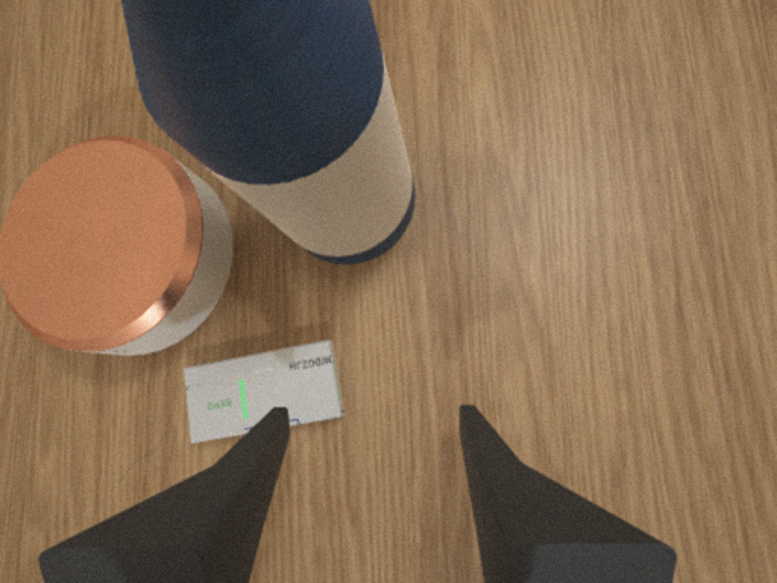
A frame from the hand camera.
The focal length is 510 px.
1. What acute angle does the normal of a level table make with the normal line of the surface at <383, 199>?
90°
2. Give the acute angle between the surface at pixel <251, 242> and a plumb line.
90°
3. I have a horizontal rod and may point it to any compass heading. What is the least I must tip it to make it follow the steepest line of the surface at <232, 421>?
0°
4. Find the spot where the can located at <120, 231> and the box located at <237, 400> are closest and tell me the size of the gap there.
0.01 metres
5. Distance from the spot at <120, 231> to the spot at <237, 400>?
0.08 metres
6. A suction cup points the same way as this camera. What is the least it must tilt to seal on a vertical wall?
77°
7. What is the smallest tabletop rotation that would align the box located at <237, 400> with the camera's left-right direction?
10°
